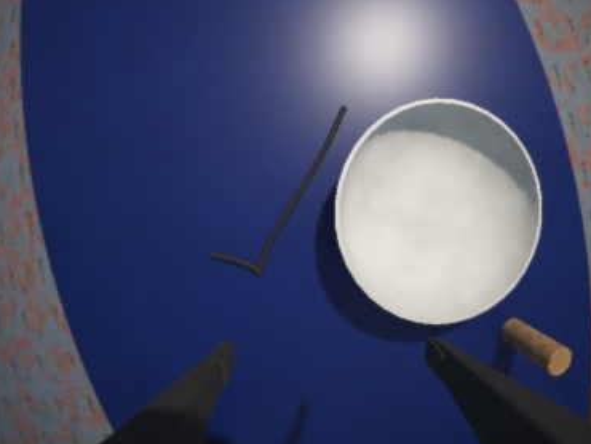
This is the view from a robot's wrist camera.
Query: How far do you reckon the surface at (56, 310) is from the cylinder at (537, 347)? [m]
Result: 1.493 metres
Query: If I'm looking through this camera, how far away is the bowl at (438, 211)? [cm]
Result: 31.3 centimetres
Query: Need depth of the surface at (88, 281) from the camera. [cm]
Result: 33.3 centimetres
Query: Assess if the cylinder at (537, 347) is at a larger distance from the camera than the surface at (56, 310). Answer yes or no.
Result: no
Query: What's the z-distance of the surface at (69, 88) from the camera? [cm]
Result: 32.2 centimetres
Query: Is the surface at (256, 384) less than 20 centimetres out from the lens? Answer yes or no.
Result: no
